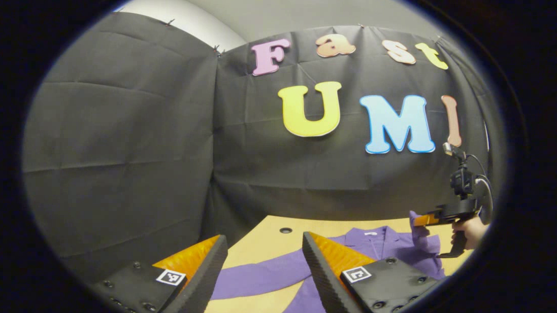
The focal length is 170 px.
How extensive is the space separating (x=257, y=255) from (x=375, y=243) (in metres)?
0.464

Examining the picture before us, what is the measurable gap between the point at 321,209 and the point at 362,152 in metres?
0.383

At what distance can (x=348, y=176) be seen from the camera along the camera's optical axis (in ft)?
2.420

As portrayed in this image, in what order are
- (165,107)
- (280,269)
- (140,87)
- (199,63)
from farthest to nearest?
(199,63) → (165,107) → (140,87) → (280,269)

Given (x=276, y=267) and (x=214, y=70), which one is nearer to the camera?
(x=276, y=267)

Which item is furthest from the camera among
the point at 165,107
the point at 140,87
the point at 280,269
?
the point at 165,107

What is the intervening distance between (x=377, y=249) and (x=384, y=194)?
0.344m

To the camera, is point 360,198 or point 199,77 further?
point 199,77

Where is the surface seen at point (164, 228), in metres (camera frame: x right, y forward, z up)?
(-0.602, 0.633, -0.436)

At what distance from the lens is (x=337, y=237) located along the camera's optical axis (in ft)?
1.808

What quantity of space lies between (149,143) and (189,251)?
802 millimetres

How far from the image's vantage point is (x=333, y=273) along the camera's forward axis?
0.069 meters

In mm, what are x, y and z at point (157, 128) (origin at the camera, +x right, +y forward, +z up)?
(-630, 669, 177)

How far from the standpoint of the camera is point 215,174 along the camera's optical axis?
1.024 m

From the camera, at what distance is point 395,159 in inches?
25.81

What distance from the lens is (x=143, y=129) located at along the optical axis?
0.588 m

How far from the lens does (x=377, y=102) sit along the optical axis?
0.679 metres

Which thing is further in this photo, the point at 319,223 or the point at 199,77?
the point at 199,77

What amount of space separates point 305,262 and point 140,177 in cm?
81.3

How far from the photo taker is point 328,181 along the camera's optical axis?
77.0cm

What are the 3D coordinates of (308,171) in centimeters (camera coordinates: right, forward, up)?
(15.5, 80.7, -8.6)

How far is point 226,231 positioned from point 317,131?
0.946 metres

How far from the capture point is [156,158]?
0.665m
